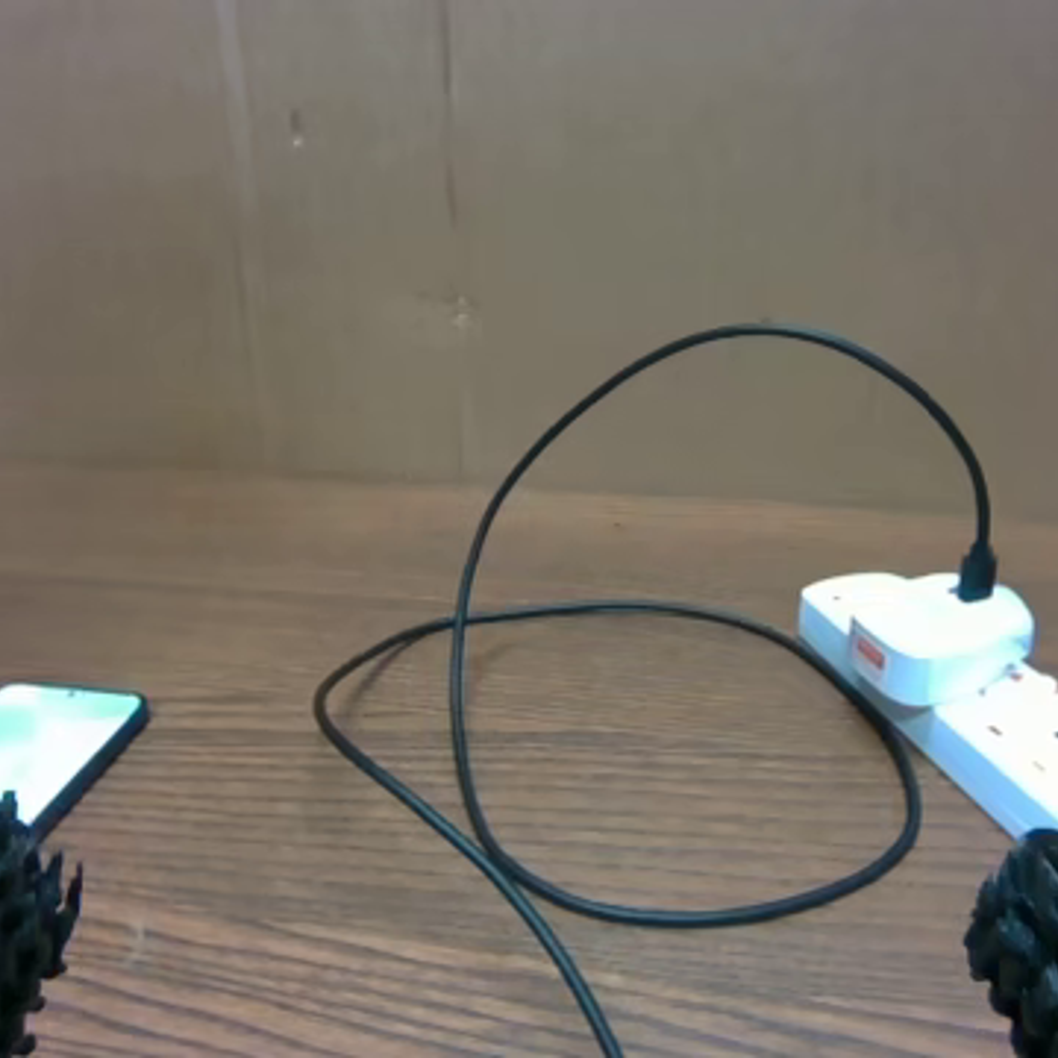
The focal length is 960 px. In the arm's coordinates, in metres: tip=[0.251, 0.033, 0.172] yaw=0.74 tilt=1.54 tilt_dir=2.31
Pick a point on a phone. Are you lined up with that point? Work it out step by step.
Phone: at (33, 745)
Going straight down, the gripper lands: below the picture
Gap right in the picture ≈ -0.215 m
Gap up in the picture ≈ 0.242 m
Picture right, in the arm's axes = (cos(yaw), sin(yaw)) = (cos(0.74), sin(0.74)) = (0.738, 0.674)
Picture up, in the arm's axes = (-sin(yaw), cos(yaw)) = (-0.674, 0.738)
Move = gap right × picture right + gap up × picture up = -0.215 × (0.738, 0.674) + 0.242 × (-0.674, 0.738) = (-0.322, 0.034) m
New position = tip + move = (0.251, 0.033) + (-0.322, 0.034) = (-0.071, 0.067) m
Length of the move = √((-0.322)² + 0.034²) = 0.324 m
Lined up (within 0.02 m)? 0.324 ≥ 0.02, so no
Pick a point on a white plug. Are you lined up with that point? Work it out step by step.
White plug: at (927, 648)
Going straight down, the gripper lands: below the picture
Gap right in the picture ≈ 0.147 m
Gap up in the picture ≈ 0.244 m
Picture right, in the arm's axes = (cos(yaw), sin(yaw)) = (cos(0.74), sin(0.74)) = (0.738, 0.674)
Picture up, in the arm's axes = (-sin(yaw), cos(yaw)) = (-0.674, 0.738)
Move = gap right × picture right + gap up × picture up = 0.147 × (0.738, 0.674) + 0.244 × (-0.674, 0.738) = (-0.056, 0.279) m
New position = tip + move = (0.251, 0.033) + (-0.056, 0.279) = (0.195, 0.312) m
Length of the move = √((-0.056)² + 0.279²) = 0.285 m
Lined up (within 0.02 m)? 0.285 ≥ 0.02, so no
